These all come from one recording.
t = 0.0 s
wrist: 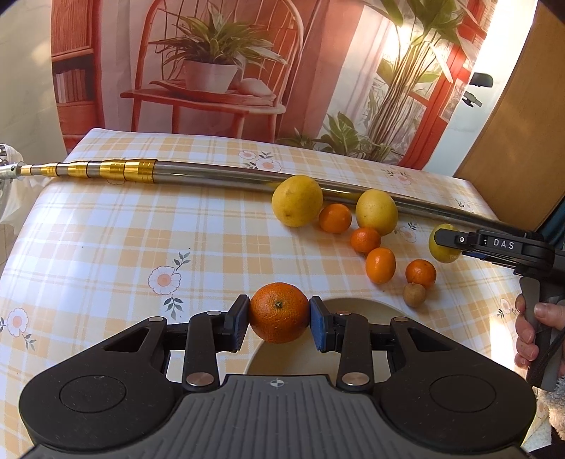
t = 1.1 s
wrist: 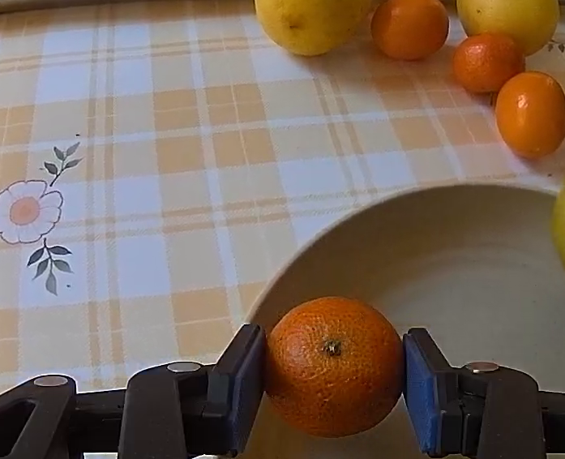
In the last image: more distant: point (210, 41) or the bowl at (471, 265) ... point (210, 41)
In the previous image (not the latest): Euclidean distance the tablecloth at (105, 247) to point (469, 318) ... 0.44 m
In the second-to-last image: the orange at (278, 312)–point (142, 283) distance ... 0.15 m
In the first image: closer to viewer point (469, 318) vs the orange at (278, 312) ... the orange at (278, 312)
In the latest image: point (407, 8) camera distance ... 0.28 m
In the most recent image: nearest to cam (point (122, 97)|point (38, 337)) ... point (38, 337)
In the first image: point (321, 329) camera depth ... 0.11 m
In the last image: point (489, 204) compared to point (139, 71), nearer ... point (489, 204)
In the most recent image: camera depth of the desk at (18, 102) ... 0.26 m
